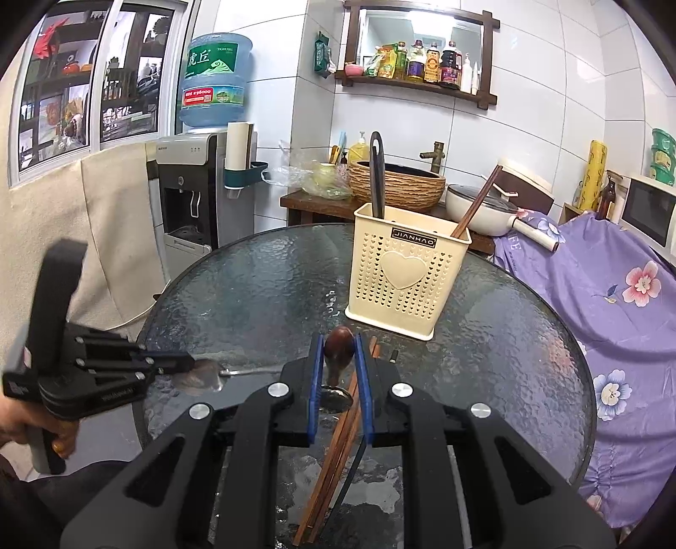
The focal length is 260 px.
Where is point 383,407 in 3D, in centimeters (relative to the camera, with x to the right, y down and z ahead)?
(1.5, 4.3, 7.5)

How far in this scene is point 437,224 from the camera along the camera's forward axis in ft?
1.089

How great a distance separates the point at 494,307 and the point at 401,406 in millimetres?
465

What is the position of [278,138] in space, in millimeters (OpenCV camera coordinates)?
(-231, -527, 909)

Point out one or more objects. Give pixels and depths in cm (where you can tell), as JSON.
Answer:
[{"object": "water dispenser", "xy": [186, 190]}, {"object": "pan", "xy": [482, 209]}, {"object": "woven basin", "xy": [397, 182], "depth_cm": 82.1}]

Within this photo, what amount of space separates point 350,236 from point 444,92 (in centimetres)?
89.0

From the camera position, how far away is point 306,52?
2.456ft

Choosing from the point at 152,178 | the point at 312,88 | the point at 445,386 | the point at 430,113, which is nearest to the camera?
the point at 445,386

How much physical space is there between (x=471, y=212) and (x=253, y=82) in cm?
101.5

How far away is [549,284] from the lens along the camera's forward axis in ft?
2.030

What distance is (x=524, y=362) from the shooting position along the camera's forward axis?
310mm

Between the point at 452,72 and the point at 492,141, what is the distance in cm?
38.8

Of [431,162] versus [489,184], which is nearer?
[489,184]

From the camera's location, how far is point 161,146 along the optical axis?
745mm

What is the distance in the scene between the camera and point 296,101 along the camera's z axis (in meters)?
0.836

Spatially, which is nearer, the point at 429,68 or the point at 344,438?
the point at 344,438

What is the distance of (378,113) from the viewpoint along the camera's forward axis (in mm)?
1098

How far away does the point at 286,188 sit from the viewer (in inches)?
39.36
